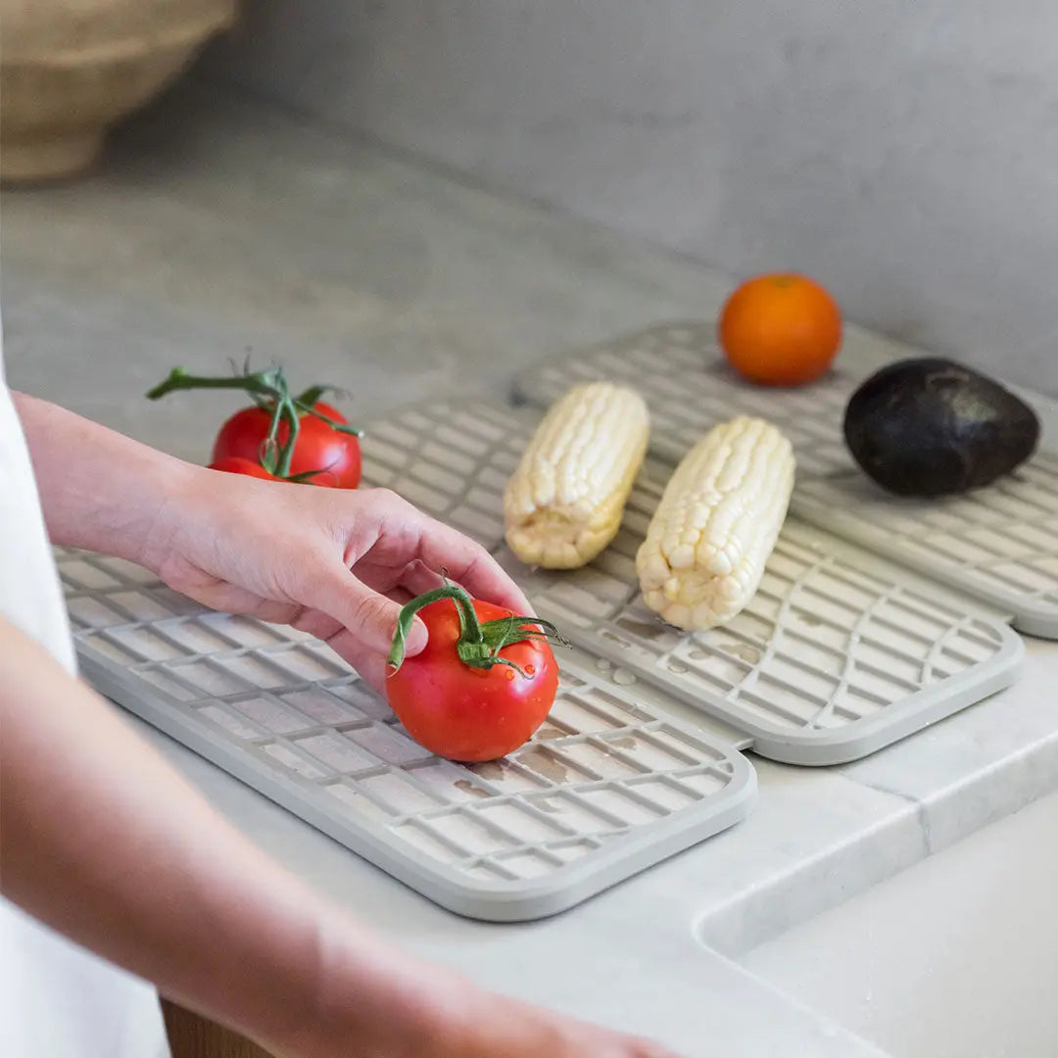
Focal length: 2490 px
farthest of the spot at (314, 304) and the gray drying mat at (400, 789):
spot at (314, 304)
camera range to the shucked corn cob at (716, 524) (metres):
1.15
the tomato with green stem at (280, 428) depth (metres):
1.21
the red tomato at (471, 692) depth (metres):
1.01
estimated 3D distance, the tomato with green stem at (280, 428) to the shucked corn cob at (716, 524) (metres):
0.22
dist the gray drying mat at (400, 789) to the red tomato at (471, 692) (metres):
0.05
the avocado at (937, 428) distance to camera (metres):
1.25
